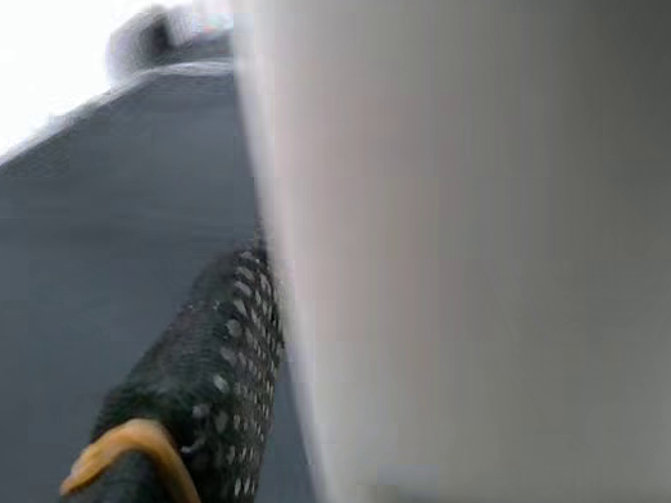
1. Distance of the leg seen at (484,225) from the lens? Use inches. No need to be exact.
Roughly 2 inches.
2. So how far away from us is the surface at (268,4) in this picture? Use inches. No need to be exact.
Roughly 2 inches.
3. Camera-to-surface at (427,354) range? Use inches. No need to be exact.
Roughly 2 inches.
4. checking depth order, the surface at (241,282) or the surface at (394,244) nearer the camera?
The surface at (394,244).
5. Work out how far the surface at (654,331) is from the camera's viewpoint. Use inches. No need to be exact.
Roughly 2 inches.
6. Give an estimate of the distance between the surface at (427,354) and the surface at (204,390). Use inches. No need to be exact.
Roughly 1 inch.
